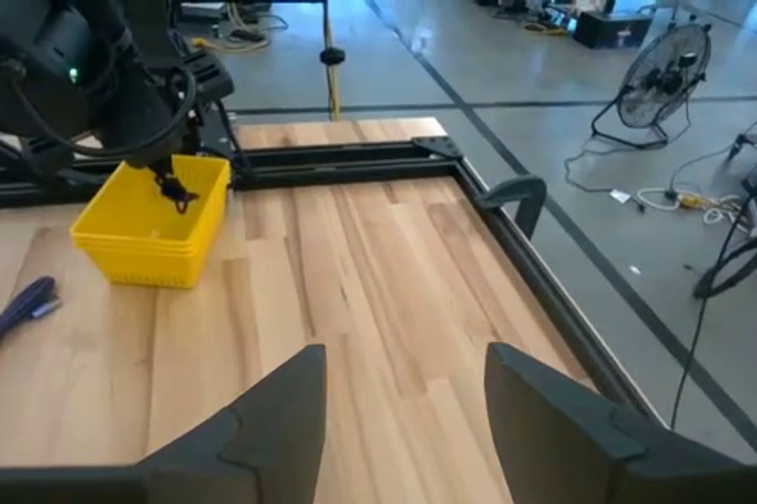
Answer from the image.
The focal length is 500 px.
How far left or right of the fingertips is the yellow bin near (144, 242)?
Looks like 0.210 metres left.
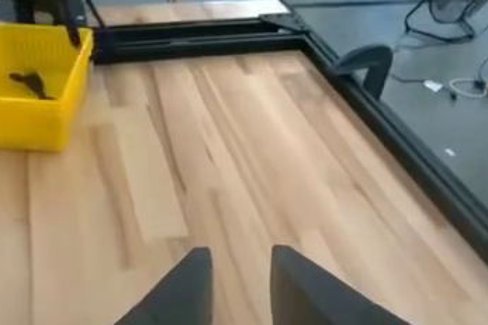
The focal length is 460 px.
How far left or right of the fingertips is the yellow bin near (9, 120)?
Looks like 0.194 metres left.
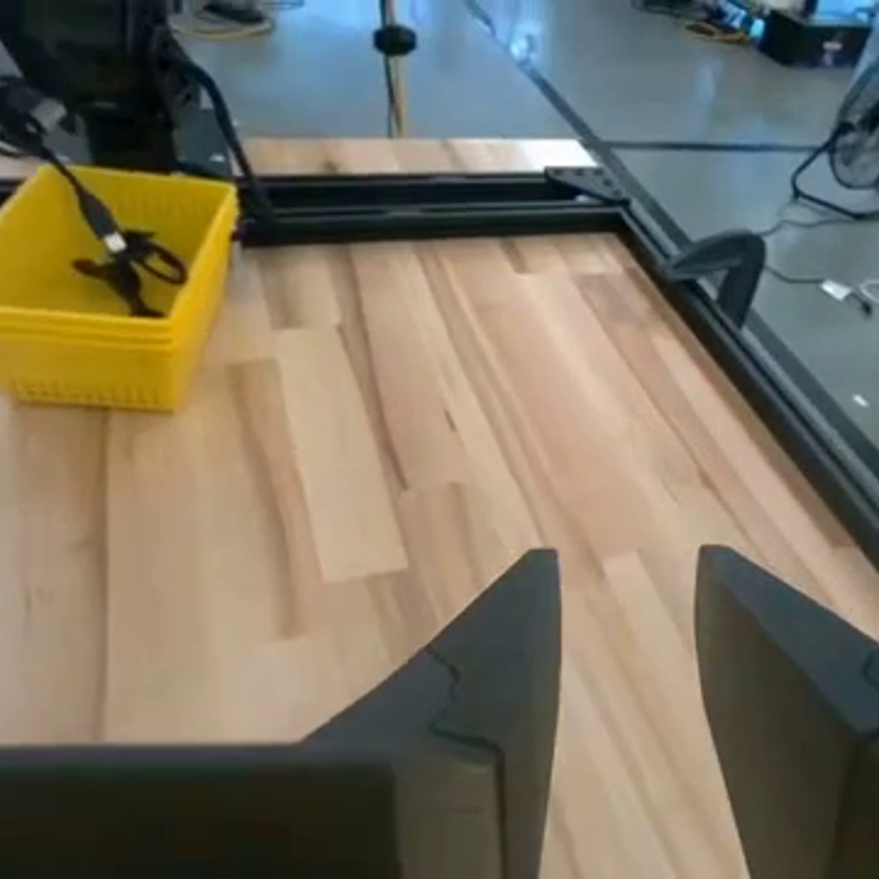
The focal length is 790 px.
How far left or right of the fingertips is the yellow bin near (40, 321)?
Looks like 0.261 metres left.
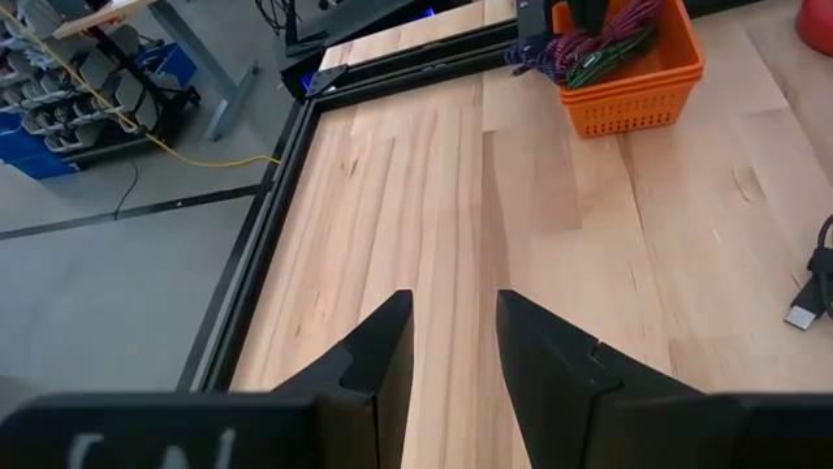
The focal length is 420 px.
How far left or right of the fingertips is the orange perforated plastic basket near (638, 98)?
Looks like 0.181 metres right.
